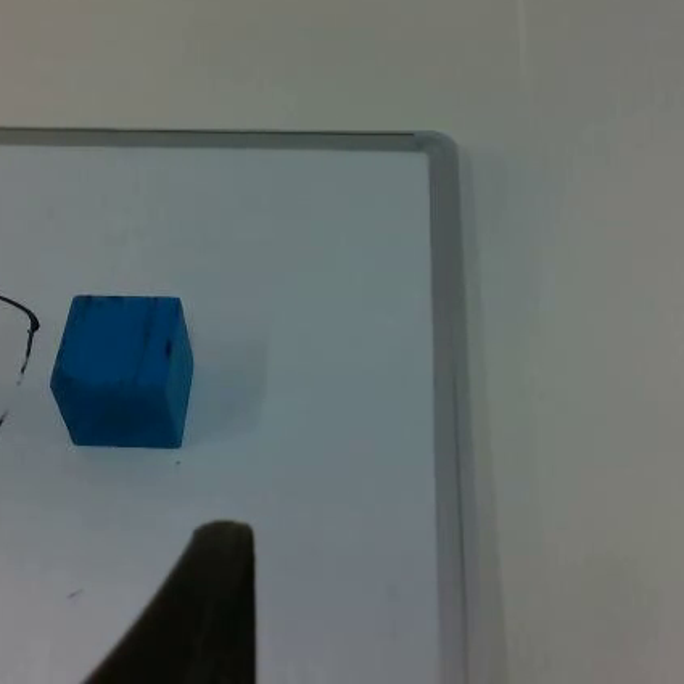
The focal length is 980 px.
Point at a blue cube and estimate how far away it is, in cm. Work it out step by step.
Location: (123, 370)
Edges: (120, 446), (123, 296)
Size in pixels = sqrt((123 - 120)^2 + (446 - 296)^2) = 150 px
Physical size ≈ 6.8 cm
Distance from the camera = focal length * physical size / size in pixels = 980 * 6.8 / 150 = 44.4 cm
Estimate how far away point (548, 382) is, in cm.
46.3
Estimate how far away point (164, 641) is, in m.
0.089
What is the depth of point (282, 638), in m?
0.388
